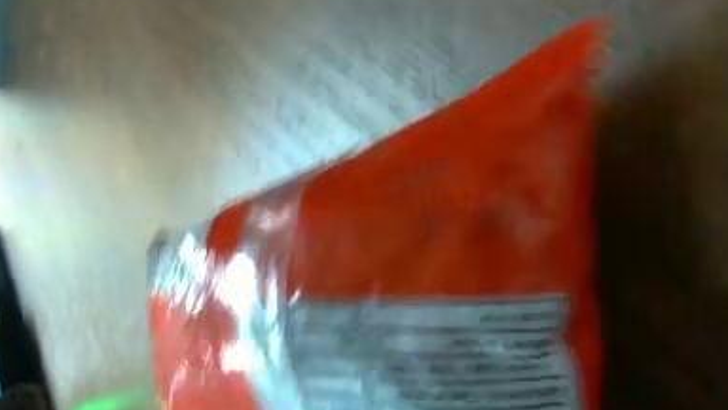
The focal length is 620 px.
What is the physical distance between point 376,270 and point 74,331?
0.967 feet

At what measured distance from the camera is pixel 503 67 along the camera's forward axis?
0.328ft

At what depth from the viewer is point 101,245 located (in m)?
0.27

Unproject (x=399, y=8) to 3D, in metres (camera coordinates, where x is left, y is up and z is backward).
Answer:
(-0.006, 0.037, -0.116)

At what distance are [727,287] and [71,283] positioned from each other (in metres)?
0.31

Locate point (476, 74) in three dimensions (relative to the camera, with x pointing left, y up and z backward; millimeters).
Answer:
(-18, 22, -104)

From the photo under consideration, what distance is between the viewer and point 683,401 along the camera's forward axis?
0.279ft

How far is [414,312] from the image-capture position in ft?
0.24

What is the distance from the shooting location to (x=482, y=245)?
0.238ft

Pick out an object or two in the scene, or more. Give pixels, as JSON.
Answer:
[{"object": "packet", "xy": [393, 367]}]

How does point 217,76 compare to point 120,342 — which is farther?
point 120,342

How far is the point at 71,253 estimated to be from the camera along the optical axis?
1.020 ft

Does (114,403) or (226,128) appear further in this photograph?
(114,403)

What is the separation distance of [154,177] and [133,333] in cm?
7.4

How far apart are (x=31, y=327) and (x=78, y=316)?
13.5 centimetres

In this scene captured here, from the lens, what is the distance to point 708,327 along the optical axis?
0.269 feet

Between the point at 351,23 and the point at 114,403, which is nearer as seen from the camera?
the point at 351,23

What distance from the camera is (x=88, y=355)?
11.93 inches
